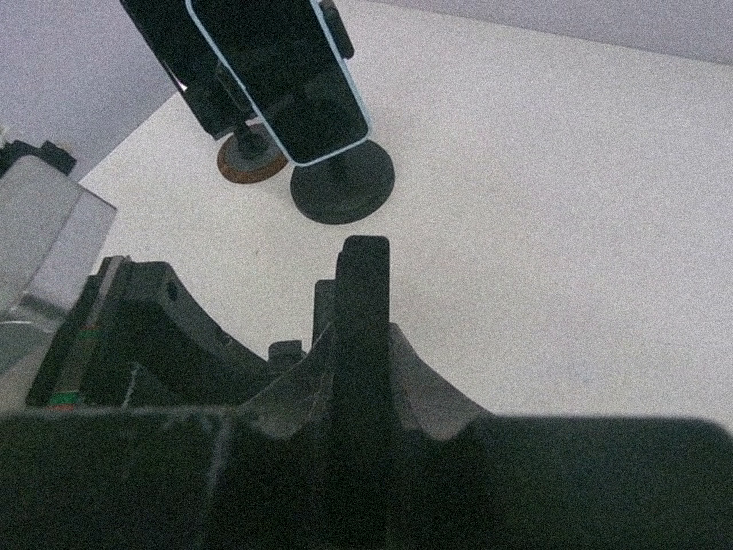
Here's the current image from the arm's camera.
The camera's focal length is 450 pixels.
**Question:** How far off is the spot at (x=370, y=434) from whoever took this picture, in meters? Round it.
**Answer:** 0.10 m

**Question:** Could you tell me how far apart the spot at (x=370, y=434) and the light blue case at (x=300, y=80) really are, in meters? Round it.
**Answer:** 0.29 m

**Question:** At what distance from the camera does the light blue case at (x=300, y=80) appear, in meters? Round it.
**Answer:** 0.32 m

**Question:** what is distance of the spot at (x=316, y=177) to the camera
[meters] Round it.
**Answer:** 0.47 m

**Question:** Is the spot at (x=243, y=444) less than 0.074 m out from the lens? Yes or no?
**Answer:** yes

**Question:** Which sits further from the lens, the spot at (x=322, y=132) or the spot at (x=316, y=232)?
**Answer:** the spot at (x=316, y=232)

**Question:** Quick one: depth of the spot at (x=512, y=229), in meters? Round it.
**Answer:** 0.42 m

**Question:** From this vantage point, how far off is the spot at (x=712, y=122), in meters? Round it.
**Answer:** 0.44 m

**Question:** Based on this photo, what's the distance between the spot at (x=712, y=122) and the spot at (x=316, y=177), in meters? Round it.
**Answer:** 0.40 m

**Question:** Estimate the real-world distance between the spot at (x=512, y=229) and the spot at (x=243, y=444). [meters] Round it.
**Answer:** 0.41 m

